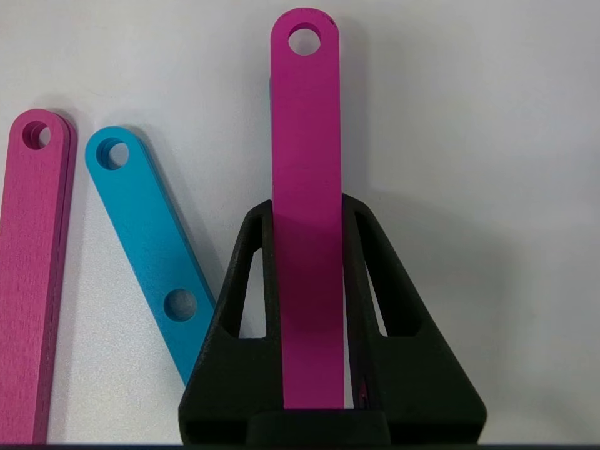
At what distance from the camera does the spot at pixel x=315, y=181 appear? 11.5 centimeters from the camera.
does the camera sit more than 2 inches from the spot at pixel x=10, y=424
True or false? True.
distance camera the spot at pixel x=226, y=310 Depth: 9.1 centimeters.
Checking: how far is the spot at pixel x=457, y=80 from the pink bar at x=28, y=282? It's about 14.6 centimeters.
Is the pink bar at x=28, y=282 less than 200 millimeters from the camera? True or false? True.
